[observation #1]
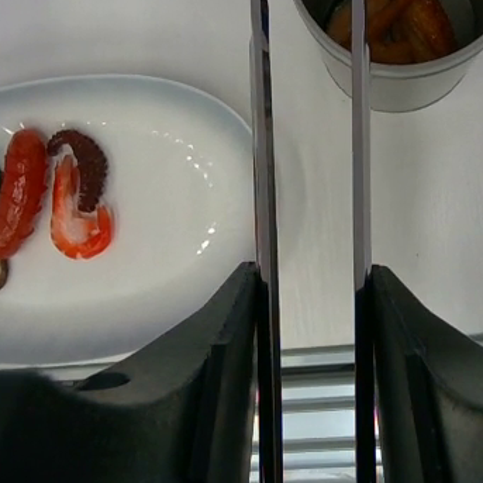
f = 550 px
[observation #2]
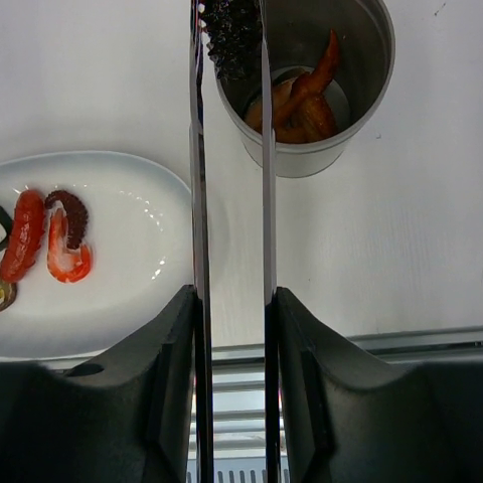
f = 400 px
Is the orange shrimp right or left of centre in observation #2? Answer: Left
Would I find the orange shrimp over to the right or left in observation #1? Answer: Left
